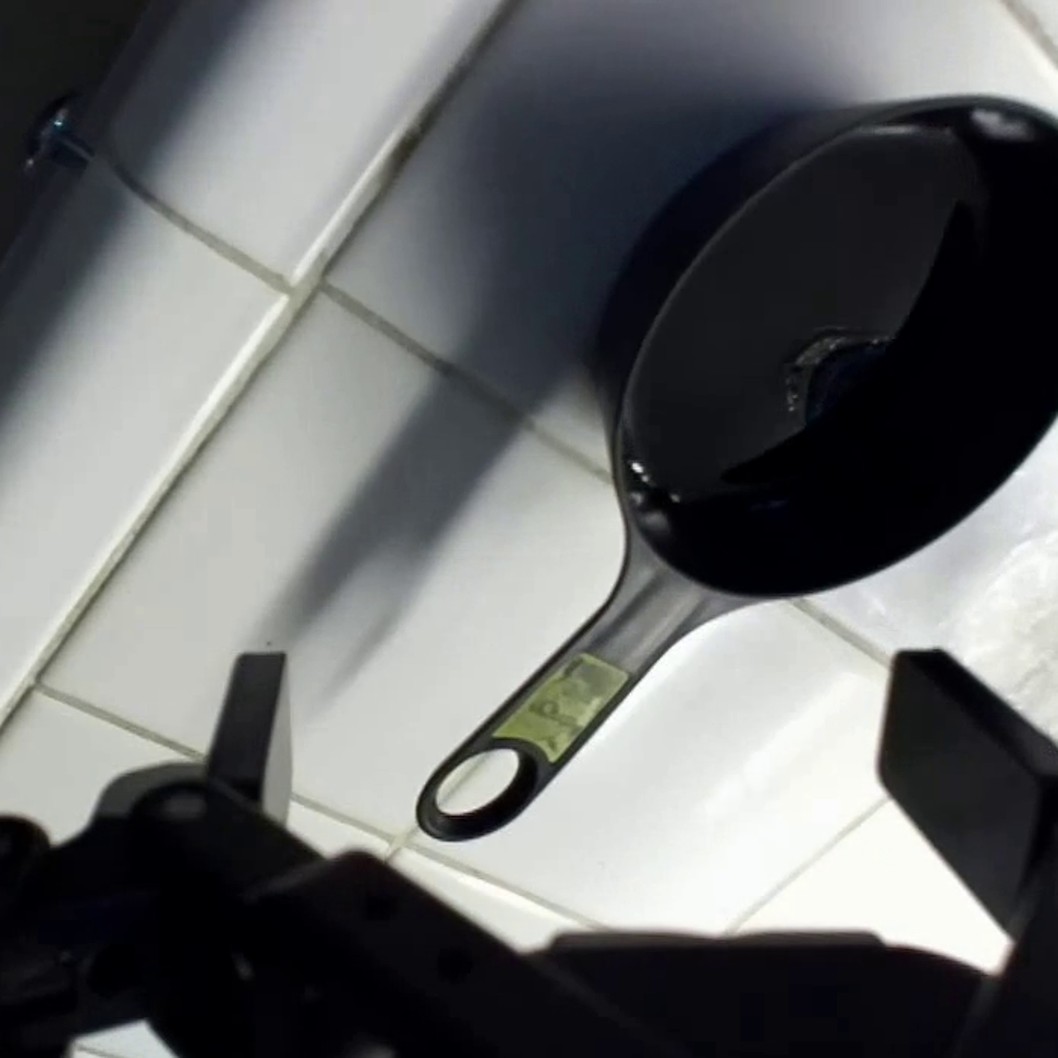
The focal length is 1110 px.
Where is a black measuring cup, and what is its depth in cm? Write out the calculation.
Pixel: (1007, 362)
Endpoints: (621, 283), (824, 590)
Apparent size = √((824 - 621)² + (590 - 283)²) = 368 px
True size ≈ 6.8 cm
Distance = focal length × true size / apparent size = 1110 × 6.8 / 368 = 20.5 cm
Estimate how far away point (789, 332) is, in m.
0.224
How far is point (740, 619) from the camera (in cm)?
26.9
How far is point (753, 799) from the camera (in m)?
0.305
